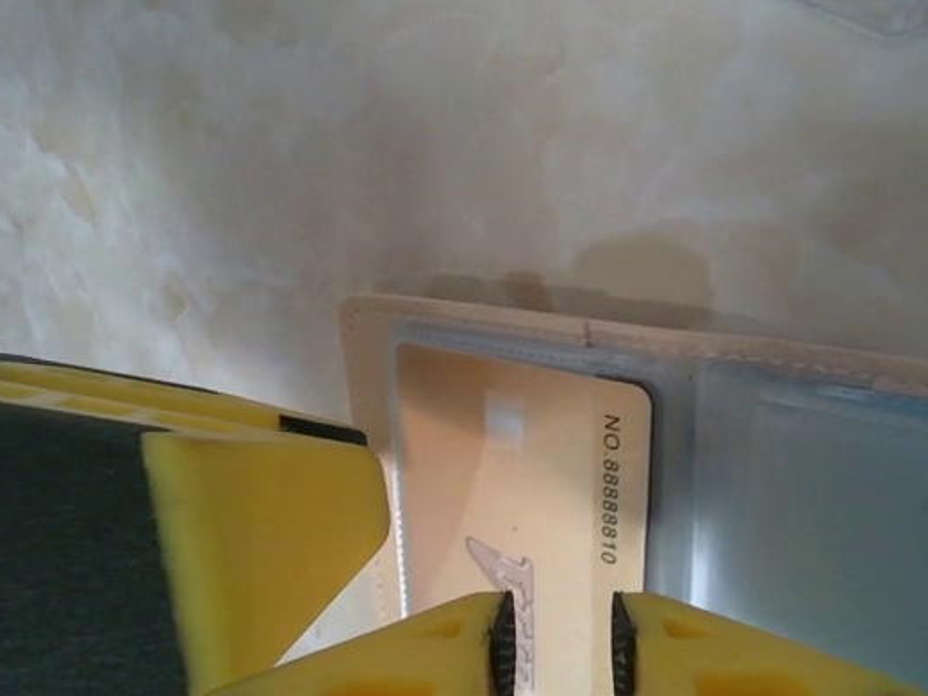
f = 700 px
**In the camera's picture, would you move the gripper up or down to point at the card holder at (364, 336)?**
up

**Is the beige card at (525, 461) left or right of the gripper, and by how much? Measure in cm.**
left: 0.6 centimetres

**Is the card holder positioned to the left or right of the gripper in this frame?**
left

